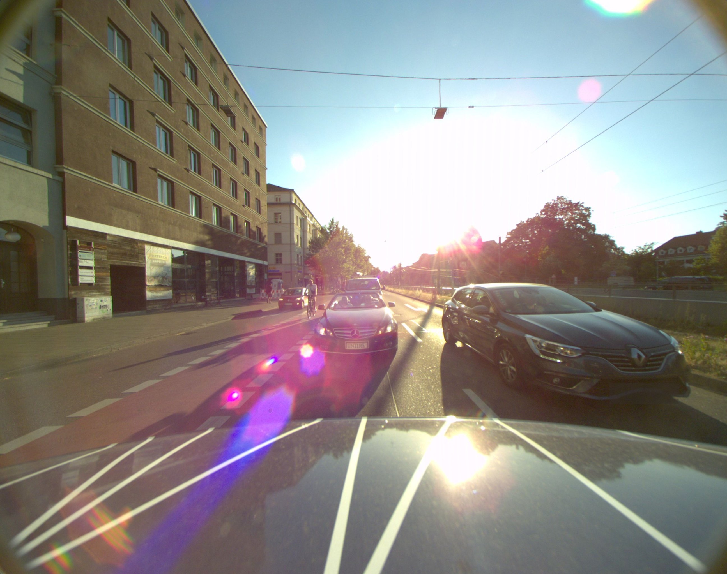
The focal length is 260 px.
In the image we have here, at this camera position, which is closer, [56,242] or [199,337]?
[199,337]

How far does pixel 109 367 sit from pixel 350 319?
555 cm

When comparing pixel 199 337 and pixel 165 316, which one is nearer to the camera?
pixel 199 337

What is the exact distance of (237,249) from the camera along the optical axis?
23.6 metres

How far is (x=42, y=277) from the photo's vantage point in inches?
393

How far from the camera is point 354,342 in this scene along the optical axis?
4826 mm

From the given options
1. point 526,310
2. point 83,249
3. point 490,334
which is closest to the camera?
point 490,334

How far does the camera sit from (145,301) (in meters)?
13.8

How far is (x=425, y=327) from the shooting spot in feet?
30.1

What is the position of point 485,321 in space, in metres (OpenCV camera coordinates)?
(1.91, 0.51, 4.03)

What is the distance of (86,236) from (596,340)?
16.9m

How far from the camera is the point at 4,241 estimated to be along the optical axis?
8881mm

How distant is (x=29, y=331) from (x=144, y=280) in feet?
16.7

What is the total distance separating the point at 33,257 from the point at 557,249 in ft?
228

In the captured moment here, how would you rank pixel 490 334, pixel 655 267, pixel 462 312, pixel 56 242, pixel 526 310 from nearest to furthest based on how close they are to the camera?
pixel 490 334 < pixel 526 310 < pixel 462 312 < pixel 56 242 < pixel 655 267

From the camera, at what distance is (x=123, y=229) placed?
12.7m

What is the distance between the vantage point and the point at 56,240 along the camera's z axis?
395 inches

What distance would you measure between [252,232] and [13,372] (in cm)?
2321

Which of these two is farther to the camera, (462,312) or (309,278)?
(309,278)

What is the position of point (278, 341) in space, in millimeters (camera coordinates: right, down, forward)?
(-2625, 1574, 7776)

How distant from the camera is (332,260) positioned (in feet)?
131

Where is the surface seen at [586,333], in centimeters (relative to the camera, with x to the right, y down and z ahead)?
(288, 56, 331)

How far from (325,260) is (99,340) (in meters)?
33.6
